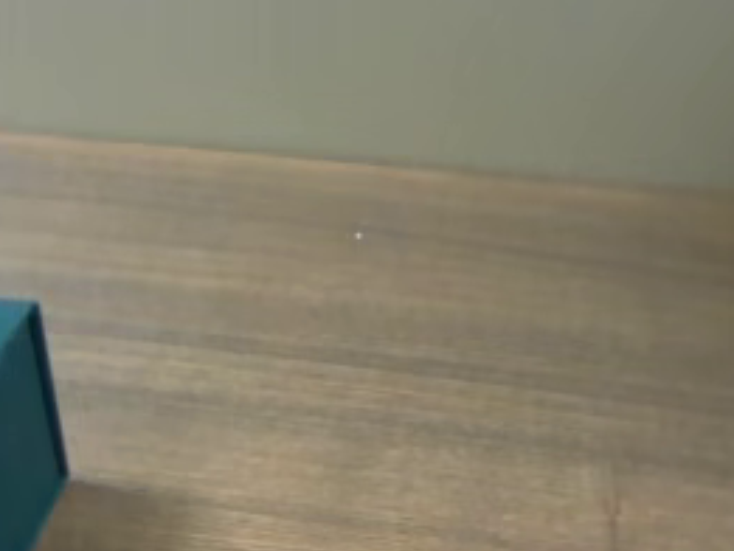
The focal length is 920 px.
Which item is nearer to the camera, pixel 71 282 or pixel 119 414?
pixel 119 414

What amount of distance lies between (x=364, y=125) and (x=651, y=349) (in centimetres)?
26.3

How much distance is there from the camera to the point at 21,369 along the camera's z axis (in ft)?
1.010

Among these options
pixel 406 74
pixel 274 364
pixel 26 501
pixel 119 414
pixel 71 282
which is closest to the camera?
pixel 26 501

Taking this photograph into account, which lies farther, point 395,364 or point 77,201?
point 77,201

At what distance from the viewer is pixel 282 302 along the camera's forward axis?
0.472 m

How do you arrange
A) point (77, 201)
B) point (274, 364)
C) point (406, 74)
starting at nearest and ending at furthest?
point (274, 364) < point (77, 201) < point (406, 74)

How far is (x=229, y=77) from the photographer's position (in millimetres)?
614

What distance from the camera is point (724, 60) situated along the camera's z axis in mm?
570

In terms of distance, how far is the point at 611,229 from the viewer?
0.557 meters

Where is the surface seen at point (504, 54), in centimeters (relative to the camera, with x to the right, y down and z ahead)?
(8.9, -14.1, 58.4)

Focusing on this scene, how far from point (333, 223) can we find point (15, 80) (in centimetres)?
25.6

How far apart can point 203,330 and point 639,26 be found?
0.330 m

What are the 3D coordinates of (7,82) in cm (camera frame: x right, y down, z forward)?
(-24.4, -13.1, 63.4)

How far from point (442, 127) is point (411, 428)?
28.1 centimetres

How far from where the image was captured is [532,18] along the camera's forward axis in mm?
571

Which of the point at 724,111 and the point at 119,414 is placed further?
the point at 724,111

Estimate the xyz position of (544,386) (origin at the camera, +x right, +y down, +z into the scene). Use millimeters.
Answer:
(82, 51, 419)

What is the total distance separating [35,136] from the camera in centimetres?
64.2

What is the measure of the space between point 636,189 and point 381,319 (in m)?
0.243

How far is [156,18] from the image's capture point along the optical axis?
1.967 feet

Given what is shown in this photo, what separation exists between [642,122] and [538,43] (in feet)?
0.288

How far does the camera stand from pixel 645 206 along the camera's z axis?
58.6 centimetres
